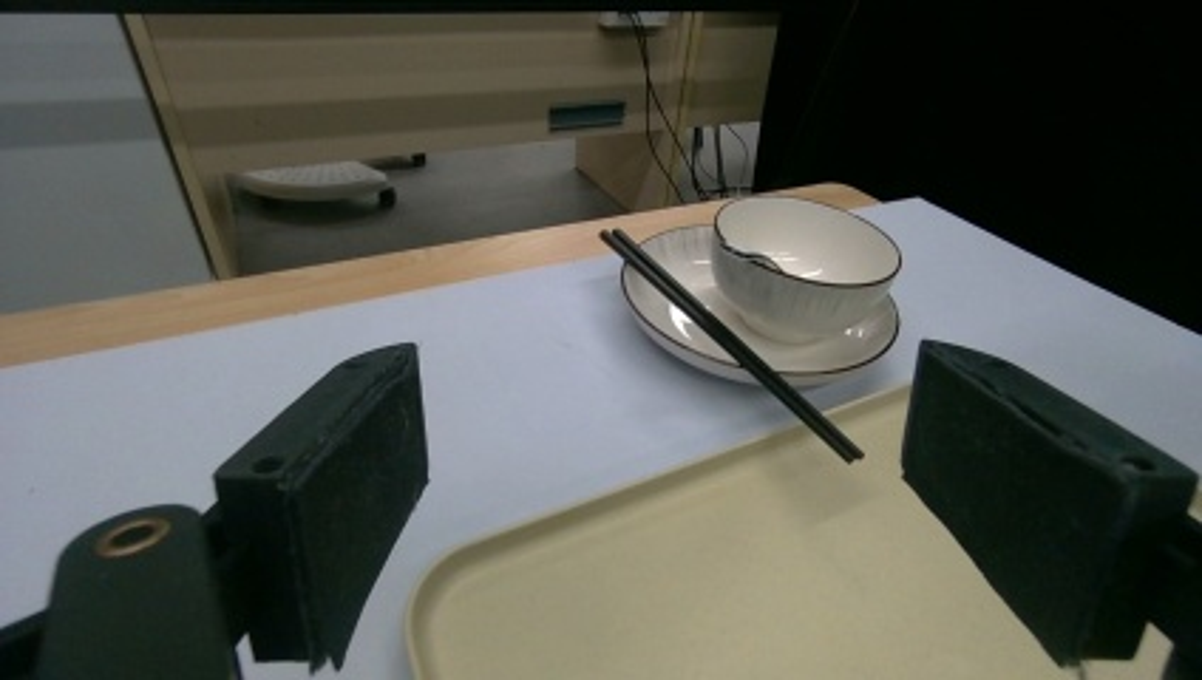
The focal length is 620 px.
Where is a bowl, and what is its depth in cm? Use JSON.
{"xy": [806, 262], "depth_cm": 41.8}
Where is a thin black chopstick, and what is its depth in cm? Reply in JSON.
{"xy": [619, 242], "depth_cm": 42.2}
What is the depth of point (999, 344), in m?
0.426
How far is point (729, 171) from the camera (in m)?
1.894
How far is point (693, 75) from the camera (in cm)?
157.7
